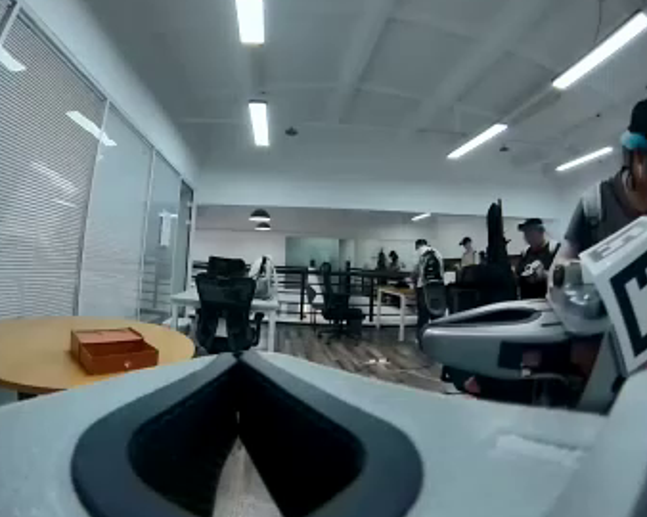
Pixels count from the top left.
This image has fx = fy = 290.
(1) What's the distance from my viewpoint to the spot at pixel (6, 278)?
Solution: 0.94 m.
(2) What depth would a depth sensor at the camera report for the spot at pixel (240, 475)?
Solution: 1.43 m.
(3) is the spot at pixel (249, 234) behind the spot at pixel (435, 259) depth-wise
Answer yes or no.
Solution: Yes.
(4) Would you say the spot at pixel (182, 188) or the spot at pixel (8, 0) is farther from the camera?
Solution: The spot at pixel (182, 188).
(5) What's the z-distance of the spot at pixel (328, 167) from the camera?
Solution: 5.26 m.
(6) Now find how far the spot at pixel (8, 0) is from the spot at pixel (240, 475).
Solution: 2.89 m.
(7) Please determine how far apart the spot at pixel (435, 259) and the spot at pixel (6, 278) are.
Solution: 4.75 m.
